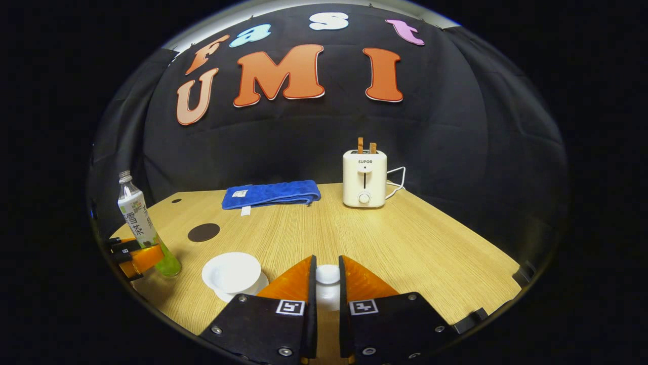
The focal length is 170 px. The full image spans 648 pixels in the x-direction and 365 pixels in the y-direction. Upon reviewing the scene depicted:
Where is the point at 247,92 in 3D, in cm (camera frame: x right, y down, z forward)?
(-30.4, -42.9, 48.7)

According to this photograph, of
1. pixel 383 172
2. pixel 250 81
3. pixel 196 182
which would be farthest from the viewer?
pixel 196 182

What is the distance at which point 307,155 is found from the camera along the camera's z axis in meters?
0.629

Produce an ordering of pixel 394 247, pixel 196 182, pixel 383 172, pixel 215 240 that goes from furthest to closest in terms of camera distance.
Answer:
pixel 196 182 > pixel 383 172 > pixel 215 240 > pixel 394 247

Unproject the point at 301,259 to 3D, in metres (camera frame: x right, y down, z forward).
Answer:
(-0.038, 0.140, 0.250)

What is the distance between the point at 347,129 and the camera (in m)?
0.590

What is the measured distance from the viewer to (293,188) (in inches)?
22.33

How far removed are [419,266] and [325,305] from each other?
0.661ft

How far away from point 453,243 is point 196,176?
3.184 feet

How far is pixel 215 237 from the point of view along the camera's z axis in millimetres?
299

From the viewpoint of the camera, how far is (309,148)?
0.617 metres

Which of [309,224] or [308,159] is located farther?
[308,159]

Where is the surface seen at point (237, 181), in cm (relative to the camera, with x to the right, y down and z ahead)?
(-38.6, -2.7, 64.6)

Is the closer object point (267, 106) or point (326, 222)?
point (326, 222)

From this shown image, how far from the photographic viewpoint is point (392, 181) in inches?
27.43

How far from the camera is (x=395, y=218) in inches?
14.64

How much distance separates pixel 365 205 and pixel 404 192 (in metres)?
0.216

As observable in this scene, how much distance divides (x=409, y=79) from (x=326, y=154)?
0.546 m

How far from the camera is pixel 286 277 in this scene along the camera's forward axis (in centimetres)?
9.7

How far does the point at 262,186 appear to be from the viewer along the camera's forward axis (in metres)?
0.607

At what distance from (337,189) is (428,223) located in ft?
1.214

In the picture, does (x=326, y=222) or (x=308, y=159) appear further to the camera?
(x=308, y=159)

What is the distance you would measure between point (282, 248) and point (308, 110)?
1.756ft
